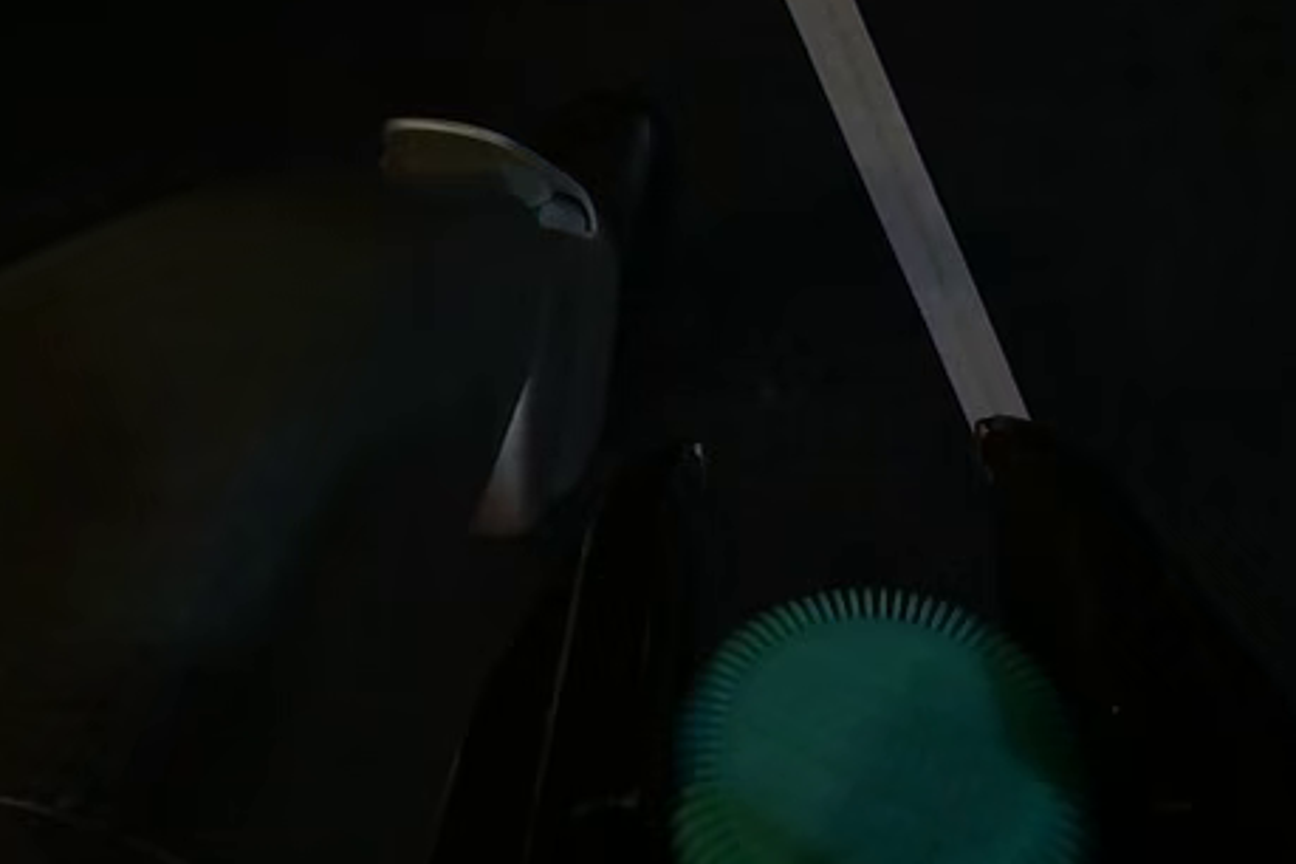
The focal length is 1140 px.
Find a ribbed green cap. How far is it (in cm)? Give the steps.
Location: (873, 783)
Edges: (679, 776), (1082, 776)
Size in pixels = 1082 - 679 = 403 px
Actual size: about 2.5 cm
Depth = focal length * actual size / size in pixels = 1140 * 2.5 / 403 = 7.1 cm
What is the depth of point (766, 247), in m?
0.579
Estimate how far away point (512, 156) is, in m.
0.256
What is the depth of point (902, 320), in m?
0.579
